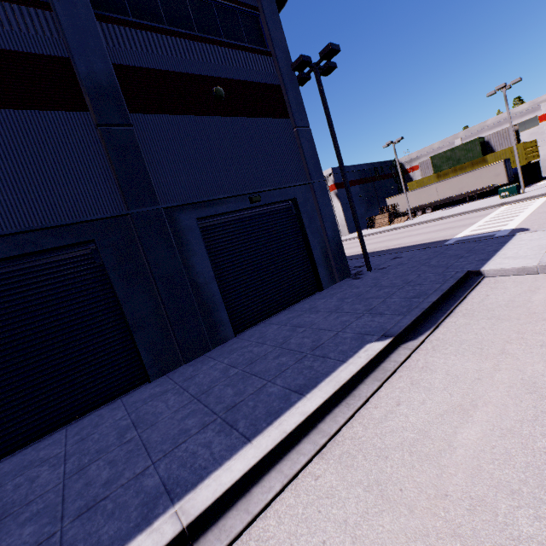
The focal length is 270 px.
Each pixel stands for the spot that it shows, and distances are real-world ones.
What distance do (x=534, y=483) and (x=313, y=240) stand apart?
10579 mm

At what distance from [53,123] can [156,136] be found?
264 cm

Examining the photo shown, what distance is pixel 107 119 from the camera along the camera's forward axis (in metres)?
7.87

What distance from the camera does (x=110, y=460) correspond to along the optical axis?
4922mm

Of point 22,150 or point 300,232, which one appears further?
point 300,232

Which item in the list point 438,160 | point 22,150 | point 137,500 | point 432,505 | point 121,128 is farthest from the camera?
point 438,160

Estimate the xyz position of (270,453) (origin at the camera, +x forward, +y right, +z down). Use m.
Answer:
(3.97, -0.04, 2.62)

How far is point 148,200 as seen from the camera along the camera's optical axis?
328 inches

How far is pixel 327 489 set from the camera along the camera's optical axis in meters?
3.42

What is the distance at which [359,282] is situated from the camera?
39.0ft

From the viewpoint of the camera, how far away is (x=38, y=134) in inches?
279

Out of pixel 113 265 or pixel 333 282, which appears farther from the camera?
pixel 333 282

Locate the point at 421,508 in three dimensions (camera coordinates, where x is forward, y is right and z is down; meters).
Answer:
(2.90, 1.57, 2.50)

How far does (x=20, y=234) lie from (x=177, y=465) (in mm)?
6603

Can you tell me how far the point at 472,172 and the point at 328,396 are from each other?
138 ft

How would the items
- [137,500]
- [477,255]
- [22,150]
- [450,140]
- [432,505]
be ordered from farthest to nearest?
1. [450,140]
2. [477,255]
3. [22,150]
4. [137,500]
5. [432,505]

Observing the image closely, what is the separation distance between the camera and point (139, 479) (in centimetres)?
421

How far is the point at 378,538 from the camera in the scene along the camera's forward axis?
9.02 ft

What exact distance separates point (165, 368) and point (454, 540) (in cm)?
771

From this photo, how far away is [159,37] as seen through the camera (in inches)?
362

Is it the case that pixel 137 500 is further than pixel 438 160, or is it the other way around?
pixel 438 160

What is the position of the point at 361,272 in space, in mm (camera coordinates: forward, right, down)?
(13789, 4460, -22)

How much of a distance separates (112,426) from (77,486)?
5.52 ft
